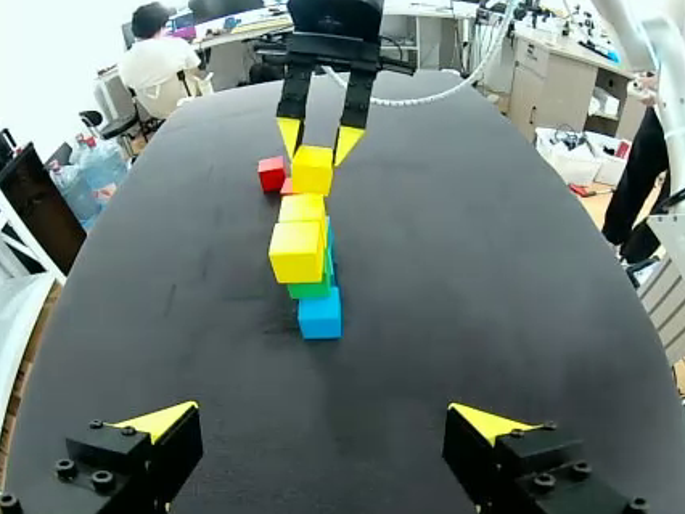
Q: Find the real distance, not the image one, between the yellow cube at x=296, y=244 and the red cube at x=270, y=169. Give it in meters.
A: My estimate is 0.209m.
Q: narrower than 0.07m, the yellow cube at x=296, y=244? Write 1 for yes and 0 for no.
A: 1
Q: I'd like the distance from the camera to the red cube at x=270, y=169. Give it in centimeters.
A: Around 38.2cm.
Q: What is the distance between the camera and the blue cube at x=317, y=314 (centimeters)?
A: It's 24.8cm away.
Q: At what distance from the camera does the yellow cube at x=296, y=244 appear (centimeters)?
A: I'd estimate 21.1cm.
